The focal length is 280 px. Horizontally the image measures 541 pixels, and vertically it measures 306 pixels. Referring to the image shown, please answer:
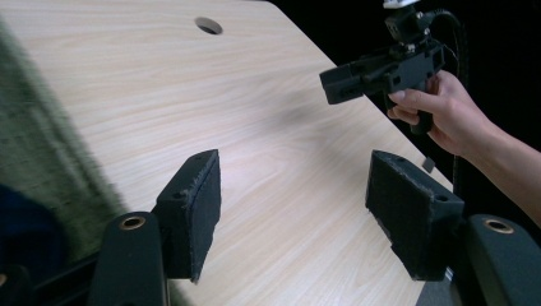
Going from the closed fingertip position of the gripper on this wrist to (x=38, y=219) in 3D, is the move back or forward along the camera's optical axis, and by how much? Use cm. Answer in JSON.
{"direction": "forward", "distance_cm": 7.4}

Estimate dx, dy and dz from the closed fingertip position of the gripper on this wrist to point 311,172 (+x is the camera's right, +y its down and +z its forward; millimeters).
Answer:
(48, 20, 270)

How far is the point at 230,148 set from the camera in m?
0.344

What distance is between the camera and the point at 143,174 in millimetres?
275

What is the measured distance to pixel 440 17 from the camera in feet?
0.953

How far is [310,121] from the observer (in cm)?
45.3

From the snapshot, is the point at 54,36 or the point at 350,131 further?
the point at 350,131

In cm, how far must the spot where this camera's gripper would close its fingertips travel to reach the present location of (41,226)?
18.3

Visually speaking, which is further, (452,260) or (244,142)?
(244,142)

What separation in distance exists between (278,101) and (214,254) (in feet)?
0.870

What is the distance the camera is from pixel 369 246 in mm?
353

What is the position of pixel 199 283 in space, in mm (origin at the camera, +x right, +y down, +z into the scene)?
(-62, 114, 241)

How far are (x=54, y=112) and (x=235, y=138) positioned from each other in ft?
0.733

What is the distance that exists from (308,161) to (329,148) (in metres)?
0.058

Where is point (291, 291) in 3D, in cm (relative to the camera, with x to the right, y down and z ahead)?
(2.1, 13.7, 27.3)

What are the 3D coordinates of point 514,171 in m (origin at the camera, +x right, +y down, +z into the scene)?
(0.263, 0.020, 0.296)

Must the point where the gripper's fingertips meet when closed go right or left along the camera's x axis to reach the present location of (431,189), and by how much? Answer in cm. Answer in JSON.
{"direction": "right", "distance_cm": 3.3}

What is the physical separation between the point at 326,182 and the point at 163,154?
21.4 cm

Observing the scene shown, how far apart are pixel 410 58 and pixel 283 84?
0.227m

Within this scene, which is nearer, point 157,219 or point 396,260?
point 157,219

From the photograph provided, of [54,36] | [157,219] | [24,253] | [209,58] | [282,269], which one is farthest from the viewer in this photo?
[209,58]

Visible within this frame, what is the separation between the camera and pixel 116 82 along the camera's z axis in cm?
32.5

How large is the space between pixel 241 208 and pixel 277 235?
0.161 feet

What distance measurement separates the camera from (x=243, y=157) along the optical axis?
34.5cm

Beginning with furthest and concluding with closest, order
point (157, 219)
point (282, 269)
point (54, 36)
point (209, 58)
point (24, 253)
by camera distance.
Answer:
point (209, 58)
point (54, 36)
point (282, 269)
point (24, 253)
point (157, 219)

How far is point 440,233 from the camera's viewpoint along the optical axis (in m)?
0.071

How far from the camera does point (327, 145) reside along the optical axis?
435mm
